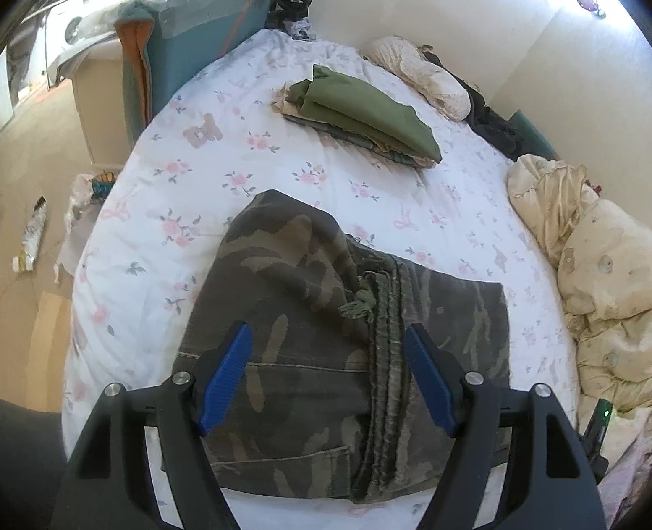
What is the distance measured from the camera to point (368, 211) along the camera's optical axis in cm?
37.9

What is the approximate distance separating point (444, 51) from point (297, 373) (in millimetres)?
1708

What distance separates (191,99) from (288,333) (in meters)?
0.394

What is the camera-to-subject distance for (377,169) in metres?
0.433

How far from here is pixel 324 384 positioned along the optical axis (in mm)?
186

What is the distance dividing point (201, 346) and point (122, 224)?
0.178m

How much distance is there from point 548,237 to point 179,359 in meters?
0.867

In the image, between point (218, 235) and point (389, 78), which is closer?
point (218, 235)

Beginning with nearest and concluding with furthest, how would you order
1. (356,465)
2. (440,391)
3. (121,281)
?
1. (440,391)
2. (356,465)
3. (121,281)

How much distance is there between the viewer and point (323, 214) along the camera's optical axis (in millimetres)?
247

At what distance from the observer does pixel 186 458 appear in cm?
4.1

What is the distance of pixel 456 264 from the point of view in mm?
393

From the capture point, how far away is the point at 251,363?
17.5 centimetres

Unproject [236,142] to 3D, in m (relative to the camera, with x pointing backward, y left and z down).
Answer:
(-0.345, 0.136, -0.185)

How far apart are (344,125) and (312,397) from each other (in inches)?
15.89

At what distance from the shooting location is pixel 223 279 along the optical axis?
20.4cm

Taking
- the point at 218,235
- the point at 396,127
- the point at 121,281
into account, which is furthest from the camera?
the point at 396,127

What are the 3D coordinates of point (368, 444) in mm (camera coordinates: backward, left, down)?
(-173, -35, 148)

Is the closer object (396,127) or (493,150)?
(396,127)

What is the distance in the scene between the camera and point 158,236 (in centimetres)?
23.7

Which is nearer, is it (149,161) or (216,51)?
(149,161)

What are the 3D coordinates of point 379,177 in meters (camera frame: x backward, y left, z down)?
(-0.427, -0.093, -0.153)

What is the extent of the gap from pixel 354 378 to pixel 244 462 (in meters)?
0.118
